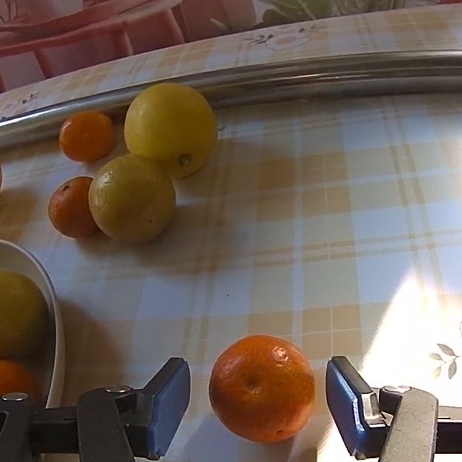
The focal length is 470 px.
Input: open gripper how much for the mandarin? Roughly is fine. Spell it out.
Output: three centimetres
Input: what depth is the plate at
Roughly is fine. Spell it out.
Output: twenty-one centimetres
